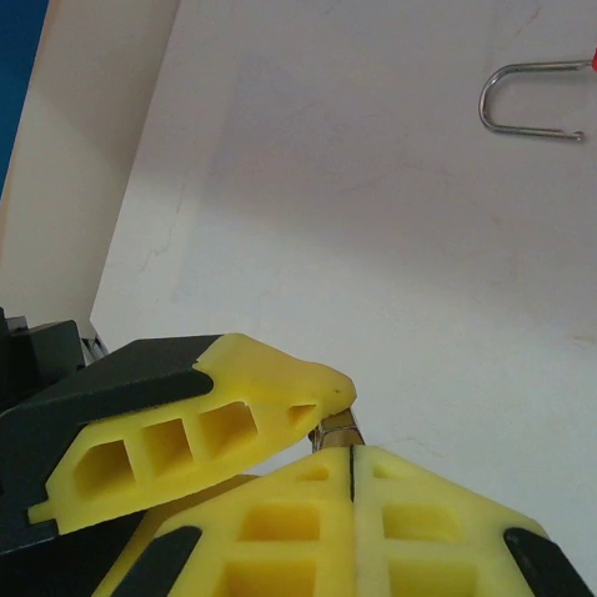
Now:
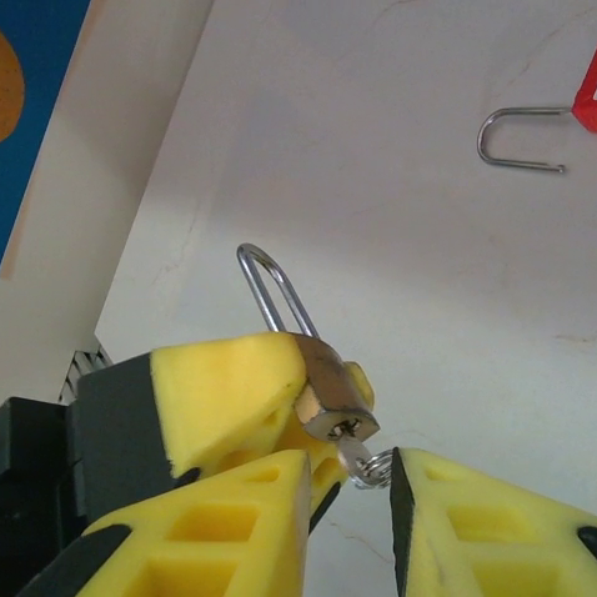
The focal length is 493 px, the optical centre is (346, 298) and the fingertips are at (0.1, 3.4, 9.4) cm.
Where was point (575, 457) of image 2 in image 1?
[596, 480]
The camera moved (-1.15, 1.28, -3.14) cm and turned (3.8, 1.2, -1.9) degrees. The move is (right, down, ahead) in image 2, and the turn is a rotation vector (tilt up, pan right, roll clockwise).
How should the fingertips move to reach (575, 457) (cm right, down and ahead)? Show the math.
Match in image 1: (596, 480)
Lens distortion: small
Corrected for the turn = (596, 480) rotated by (-3.8, -1.2, 1.9) degrees = (583, 524)
Shift in y = 524 - 457 = 67 px
Pixels from centre = 524 - 298 = 226 px
Depth = (focal length · move down - pixels from centre · move ahead) / shift = (493 · 1.28 - 226 · (-3.14)) / 67 = (631.04 - (-709.64)) / 67 = 1340.68 / 67 = 20.0 cm
Right of the camera = (x - centre x) · depth / focal length = (575 - 346) · 20.0 / 493 = 9.3 cm
Down from the camera = (y - centre y) · depth / focal length = (457 - 298) · 20.0 / 493 = 6.5 cm
Offset = (right, down, depth) - fingertips = (9.3, 6.5, 20.0) - (0.1, 3.4, 9.4) = (9.2, 3.1, 10.6) cm
Between the fingers? no
